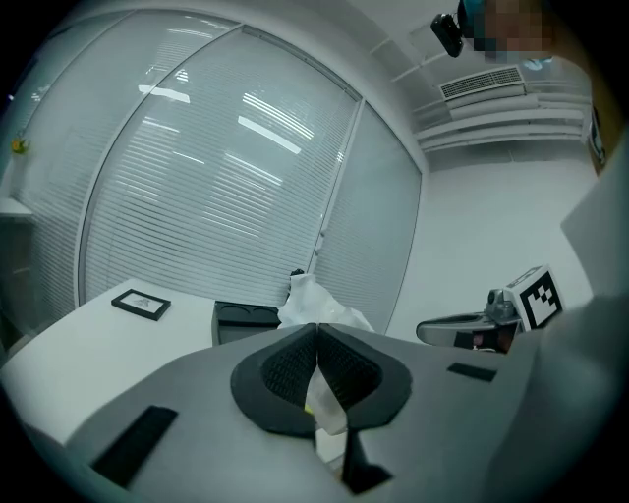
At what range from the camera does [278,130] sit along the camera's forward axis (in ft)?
1.92

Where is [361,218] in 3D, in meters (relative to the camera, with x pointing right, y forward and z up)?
(0.294, 0.919, 0.209)

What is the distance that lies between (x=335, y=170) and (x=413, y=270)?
46.45 inches

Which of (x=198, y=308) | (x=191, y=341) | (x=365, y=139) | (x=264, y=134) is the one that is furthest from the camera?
(x=365, y=139)

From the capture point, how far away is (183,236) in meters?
0.44

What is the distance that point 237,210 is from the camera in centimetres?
54.5

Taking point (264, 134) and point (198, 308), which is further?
point (264, 134)

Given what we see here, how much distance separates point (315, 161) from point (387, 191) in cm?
66.2

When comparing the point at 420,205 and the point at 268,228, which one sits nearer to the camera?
the point at 268,228

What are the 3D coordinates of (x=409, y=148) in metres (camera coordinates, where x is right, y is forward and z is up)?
(0.983, 1.219, 1.074)

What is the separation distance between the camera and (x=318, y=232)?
75.9 cm

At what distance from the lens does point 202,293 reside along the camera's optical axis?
19.53 inches

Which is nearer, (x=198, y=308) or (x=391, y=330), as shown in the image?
(x=198, y=308)

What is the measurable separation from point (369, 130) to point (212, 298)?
1438 millimetres

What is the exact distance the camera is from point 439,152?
4.605ft

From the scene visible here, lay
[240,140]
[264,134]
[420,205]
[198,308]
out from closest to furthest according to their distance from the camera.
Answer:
[198,308] < [240,140] < [264,134] < [420,205]

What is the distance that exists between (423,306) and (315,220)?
1.24 meters

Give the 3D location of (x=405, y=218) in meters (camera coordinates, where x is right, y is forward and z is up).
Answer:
(0.832, 1.236, 0.301)

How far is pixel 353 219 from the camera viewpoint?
2.894 feet

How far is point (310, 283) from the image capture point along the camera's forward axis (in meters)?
0.13

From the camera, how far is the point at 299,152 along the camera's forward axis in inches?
25.85

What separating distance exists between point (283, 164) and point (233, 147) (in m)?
0.23

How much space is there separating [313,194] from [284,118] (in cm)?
42.5
